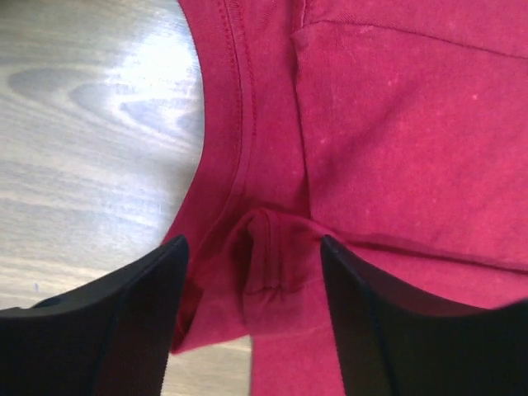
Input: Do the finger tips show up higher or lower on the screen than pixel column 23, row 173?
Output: The finger tips are lower in the camera image.
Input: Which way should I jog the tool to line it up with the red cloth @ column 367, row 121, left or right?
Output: Right, as far as I can tell.
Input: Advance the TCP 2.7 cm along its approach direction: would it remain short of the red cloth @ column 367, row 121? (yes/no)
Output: Yes.
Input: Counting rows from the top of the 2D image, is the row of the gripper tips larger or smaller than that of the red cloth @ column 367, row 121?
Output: The row number is larger for the gripper tips.
